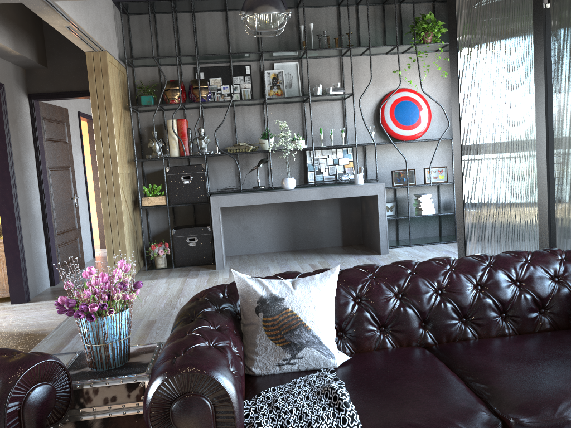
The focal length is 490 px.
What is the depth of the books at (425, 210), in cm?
668.4
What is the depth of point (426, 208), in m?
6.671
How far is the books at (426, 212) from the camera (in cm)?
668.5
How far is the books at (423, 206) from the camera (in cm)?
668.9
